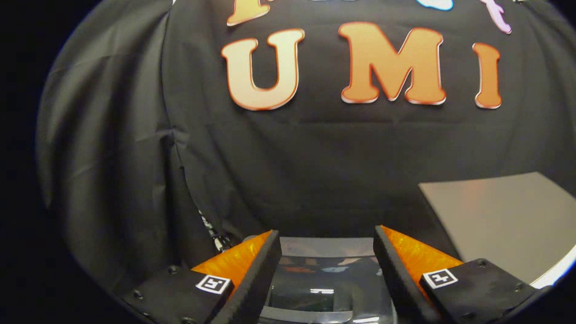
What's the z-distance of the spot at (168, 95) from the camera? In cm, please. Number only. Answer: 64.0
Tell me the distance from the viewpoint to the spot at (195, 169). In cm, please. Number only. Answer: 79.3
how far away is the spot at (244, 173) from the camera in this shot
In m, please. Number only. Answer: 0.807
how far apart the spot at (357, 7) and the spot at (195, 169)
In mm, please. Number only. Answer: 942
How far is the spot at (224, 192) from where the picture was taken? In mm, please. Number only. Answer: 873
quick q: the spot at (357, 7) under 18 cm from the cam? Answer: No.
